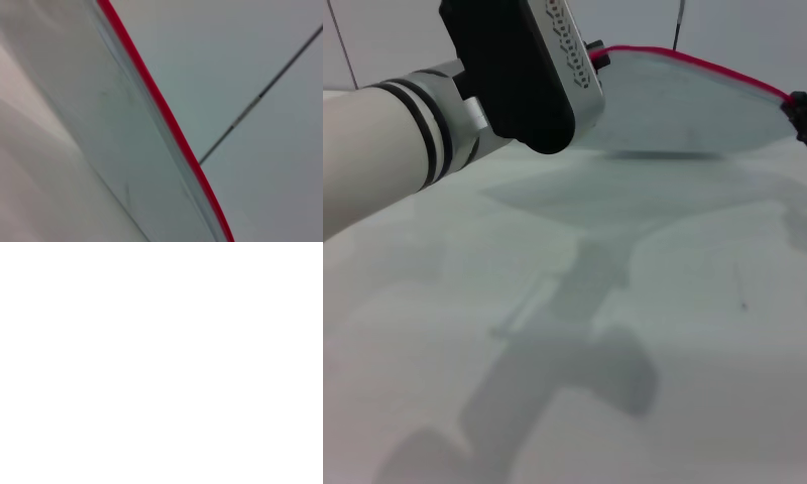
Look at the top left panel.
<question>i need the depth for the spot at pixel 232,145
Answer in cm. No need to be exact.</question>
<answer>Maybe 34 cm.</answer>
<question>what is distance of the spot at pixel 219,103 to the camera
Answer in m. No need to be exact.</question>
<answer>I'd say 0.34 m.</answer>
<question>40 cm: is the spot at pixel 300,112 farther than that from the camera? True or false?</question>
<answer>False.</answer>
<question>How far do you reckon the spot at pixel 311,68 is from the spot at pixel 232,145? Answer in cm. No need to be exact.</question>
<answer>Estimated: 11 cm.</answer>
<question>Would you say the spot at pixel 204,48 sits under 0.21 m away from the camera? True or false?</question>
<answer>False.</answer>
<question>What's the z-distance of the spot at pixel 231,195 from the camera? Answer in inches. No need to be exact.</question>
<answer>I'd say 14 in.</answer>
